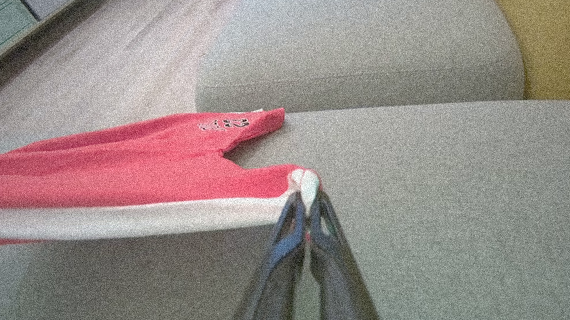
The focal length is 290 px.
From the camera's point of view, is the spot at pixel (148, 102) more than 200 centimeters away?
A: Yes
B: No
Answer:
B
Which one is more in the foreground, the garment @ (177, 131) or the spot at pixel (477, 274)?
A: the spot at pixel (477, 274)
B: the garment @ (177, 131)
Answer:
A
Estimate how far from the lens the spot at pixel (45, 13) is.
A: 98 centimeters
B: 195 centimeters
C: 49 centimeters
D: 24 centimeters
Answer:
B
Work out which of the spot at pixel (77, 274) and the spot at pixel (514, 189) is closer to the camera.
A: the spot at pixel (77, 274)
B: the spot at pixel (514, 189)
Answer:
B
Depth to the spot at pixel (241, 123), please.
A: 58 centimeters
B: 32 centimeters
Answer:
B
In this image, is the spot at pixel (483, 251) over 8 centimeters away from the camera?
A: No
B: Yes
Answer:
B
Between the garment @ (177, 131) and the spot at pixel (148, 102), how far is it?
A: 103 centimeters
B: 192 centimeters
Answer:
A
